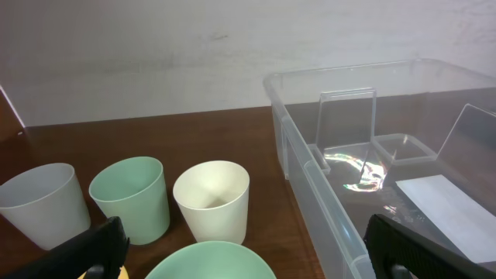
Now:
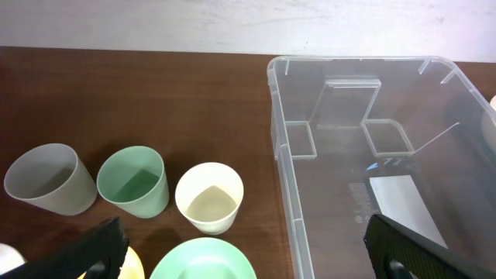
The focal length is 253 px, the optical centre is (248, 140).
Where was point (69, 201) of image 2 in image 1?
[56, 220]
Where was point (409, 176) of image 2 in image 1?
[441, 175]
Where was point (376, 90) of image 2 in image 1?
[373, 96]
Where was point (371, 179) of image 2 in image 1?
[398, 182]
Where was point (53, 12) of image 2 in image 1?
[79, 90]
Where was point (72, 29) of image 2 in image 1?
[92, 104]
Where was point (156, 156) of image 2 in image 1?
[156, 163]
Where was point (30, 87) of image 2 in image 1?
[45, 151]
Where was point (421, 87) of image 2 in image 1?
[416, 89]
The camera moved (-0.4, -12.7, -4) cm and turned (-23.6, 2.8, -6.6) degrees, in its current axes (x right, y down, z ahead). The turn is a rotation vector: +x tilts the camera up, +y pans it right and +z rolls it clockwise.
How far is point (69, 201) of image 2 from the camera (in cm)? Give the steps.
Match in image 1: (56, 220)
Lens distortion: small
Corrected for the turn = (56, 220) rotated by (23.6, -2.8, 6.6) degrees = (39, 91)
Parallax in y = 91 - 201 = -110 px
Pixels from centre = 91 - 140 = -49 px
Depth = (focal length × move down - pixels from centre × move ahead) / parallax = (253 × (-12.7) - (-49) × (-4)) / (-110) = (-3213.1 - 196) / (-110) = -3409.1 / (-110) = 31.0 cm
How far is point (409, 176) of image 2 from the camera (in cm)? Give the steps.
Match in image 1: (441, 175)
Lens distortion: small
Corrected for the turn = (441, 175) rotated by (23.6, -2.8, 6.6) degrees = (425, 91)
Parallax in y = 91 - 176 = -85 px
Pixels from centre = 91 - 140 = -49 px
Depth = (focal length × move down - pixels from centre × move ahead) / parallax = (253 × (-12.7) - (-49) × (-4)) / (-85) = (-3213.1 - 196) / (-85) = -3409.1 / (-85) = 40.1 cm
